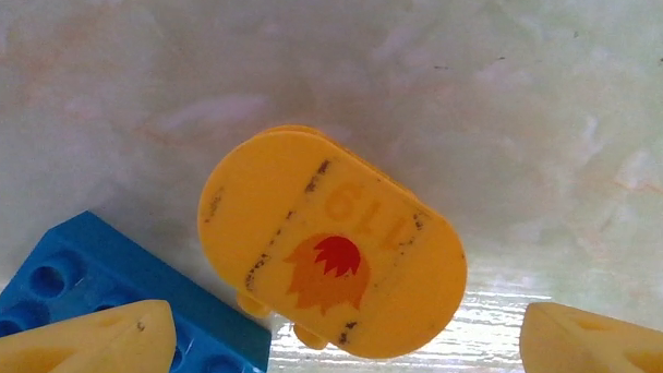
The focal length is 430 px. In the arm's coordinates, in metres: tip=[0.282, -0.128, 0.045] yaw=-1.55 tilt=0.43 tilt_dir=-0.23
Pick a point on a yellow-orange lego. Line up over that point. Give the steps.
Yellow-orange lego: pixel (321, 241)
Spot straight below the gripper: (346, 296)
Gap right in the image ≈ -0.006 m
Gap up in the image ≈ 0.013 m
Image right, in the arm's axes = (cos(yaw), sin(yaw)) = (cos(-1.55), sin(-1.55)) = (0.021, -1.000)
Image up, in the arm's axes = (-sin(yaw), cos(yaw)) = (1.000, 0.021)
Move = gap right · image right + gap up · image up = -0.006 · (0.021, -1.000) + 0.013 · (1.000, 0.021) = (0.013, 0.006) m
New position = tip + move = (0.282, -0.128) + (0.013, 0.006) = (0.295, -0.122) m
Length of the move = √(0.013² + 0.006²) = 0.014 m
Lined up to begin with (within 0.02 m)? 0.014 < 0.02, so yes
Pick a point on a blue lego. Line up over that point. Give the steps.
Blue lego: pixel (85, 268)
Spot straight below the gripper: (346, 296)
Gap right in the image ≈ -0.062 m
Gap up in the image ≈ 0.003 m
Image right, in the arm's axes = (cos(yaw), sin(yaw)) = (cos(-1.55), sin(-1.55)) = (0.021, -1.000)
Image up, in the arm's axes = (-sin(yaw), cos(yaw)) = (1.000, 0.021)
Move = gap right · image right + gap up · image up = -0.062 · (0.021, -1.000) + 0.003 · (1.000, 0.021) = (0.002, 0.062) m
New position = tip + move = (0.282, -0.128) + (0.002, 0.062) = (0.284, -0.066) m
Length of the move = √(0.002² + 0.062²) = 0.062 m
Lined up to begin with (within 0.02 m)? 0.062 ≥ 0.02, so no
